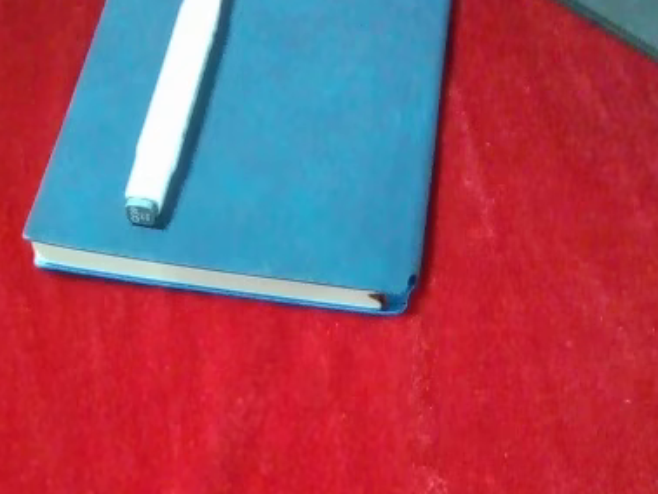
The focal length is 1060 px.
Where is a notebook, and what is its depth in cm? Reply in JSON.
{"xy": [312, 155], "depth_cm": 44.5}
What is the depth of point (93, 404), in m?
0.403
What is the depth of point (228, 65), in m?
0.471
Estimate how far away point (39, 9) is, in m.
0.517
